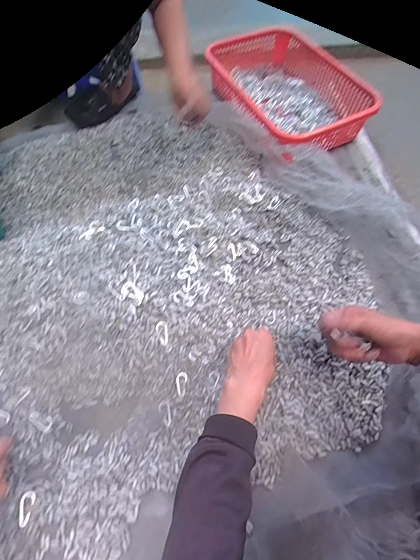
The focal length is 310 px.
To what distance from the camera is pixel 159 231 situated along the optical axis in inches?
21.96

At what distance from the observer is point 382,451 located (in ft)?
1.548

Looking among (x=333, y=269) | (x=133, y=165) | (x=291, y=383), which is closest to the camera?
(x=291, y=383)

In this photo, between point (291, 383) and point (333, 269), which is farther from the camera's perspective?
point (333, 269)

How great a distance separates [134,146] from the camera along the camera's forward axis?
2.640 feet

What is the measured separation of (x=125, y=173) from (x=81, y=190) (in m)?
0.116

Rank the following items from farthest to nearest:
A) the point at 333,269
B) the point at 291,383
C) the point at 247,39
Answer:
the point at 247,39 → the point at 333,269 → the point at 291,383

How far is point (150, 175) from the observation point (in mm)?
769

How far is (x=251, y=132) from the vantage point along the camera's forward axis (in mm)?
765

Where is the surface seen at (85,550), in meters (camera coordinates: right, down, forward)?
(-0.168, 0.366, 0.415)

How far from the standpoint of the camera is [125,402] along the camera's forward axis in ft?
1.646

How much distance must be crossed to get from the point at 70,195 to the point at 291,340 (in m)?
0.590

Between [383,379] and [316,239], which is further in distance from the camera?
[316,239]

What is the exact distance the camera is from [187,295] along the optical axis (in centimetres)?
53.2

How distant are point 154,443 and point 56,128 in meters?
0.817

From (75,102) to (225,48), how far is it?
48.7 centimetres

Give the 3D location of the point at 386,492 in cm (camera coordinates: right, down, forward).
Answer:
(25.5, 30.7, 44.3)

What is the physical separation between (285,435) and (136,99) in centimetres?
95.6

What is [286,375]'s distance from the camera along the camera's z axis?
495 mm

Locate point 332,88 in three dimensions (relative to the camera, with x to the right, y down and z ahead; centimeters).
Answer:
(33.9, -53.1, 85.0)

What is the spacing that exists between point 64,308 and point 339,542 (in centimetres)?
50.7

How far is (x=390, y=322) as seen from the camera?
0.386m

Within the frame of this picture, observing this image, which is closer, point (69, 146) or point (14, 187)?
point (14, 187)
